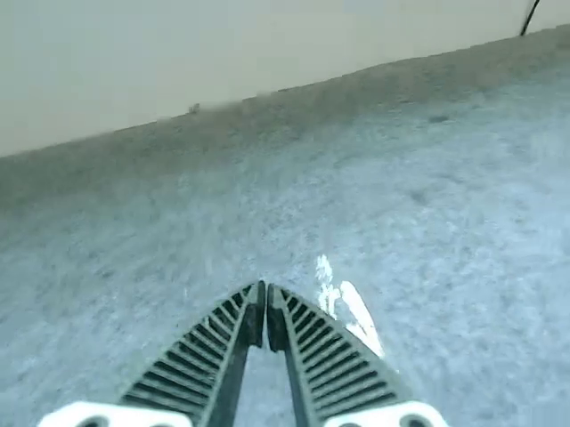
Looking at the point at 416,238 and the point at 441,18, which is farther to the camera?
the point at 441,18

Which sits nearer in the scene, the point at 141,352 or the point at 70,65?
the point at 141,352

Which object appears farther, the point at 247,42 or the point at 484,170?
the point at 247,42

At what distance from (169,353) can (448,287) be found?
0.186 m

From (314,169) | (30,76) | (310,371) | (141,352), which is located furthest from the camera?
(30,76)

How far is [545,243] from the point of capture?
0.250 meters

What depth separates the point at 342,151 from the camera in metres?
0.347

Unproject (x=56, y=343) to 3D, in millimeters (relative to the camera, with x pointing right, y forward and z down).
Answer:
(-143, 241, 78)

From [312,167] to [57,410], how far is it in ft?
0.774

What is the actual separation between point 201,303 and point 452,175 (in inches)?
8.11

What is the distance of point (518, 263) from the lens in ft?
0.792

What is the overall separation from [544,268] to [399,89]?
24.1cm

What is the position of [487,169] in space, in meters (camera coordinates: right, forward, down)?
(0.147, 0.307, -0.034)

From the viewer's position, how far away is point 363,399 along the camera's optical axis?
0.265 feet

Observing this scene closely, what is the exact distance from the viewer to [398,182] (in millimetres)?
309

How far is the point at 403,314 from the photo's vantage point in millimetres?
226

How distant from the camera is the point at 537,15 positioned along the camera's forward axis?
0.459 meters

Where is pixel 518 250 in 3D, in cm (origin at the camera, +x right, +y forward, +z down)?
(13.8, 24.9, 2.2)

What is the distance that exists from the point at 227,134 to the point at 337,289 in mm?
212

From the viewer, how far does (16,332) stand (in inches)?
9.89

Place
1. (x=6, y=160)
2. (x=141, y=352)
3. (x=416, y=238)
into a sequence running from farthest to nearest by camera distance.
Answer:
(x=6, y=160) > (x=416, y=238) > (x=141, y=352)

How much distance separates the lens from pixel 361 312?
230 mm

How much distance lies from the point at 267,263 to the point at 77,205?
184 millimetres
